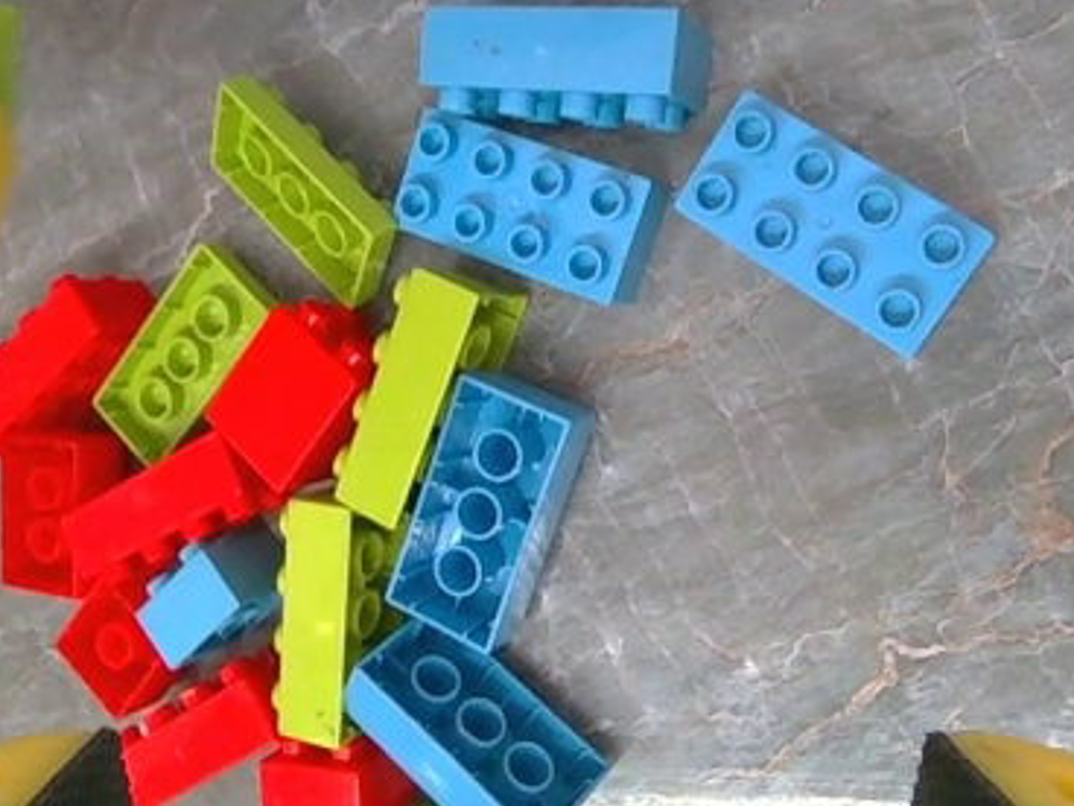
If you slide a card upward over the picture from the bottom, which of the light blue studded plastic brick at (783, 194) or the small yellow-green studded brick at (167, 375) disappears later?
the light blue studded plastic brick

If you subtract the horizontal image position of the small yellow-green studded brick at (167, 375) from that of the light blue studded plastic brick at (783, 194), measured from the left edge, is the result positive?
yes

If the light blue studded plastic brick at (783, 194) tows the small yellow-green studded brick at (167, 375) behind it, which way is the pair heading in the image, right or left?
right

